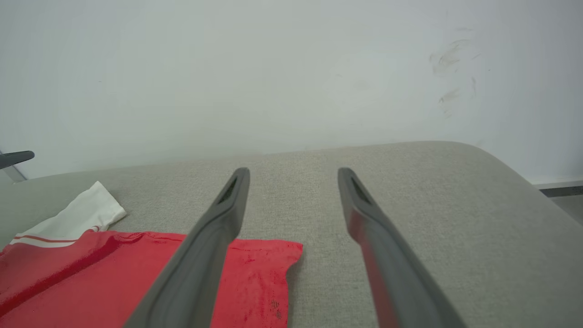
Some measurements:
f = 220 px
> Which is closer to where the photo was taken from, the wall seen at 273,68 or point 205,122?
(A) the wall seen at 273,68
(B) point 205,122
(A) the wall seen at 273,68
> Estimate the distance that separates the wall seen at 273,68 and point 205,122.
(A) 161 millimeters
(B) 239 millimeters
(B) 239 millimeters
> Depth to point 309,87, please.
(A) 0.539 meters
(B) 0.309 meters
(A) 0.539 meters
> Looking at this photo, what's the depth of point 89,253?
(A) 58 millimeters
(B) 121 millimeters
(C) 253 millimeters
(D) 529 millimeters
(C) 253 millimeters
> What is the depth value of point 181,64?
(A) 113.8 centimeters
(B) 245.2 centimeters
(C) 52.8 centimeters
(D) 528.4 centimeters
(C) 52.8 centimeters
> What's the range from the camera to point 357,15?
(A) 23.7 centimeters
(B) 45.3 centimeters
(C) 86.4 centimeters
(B) 45.3 centimeters
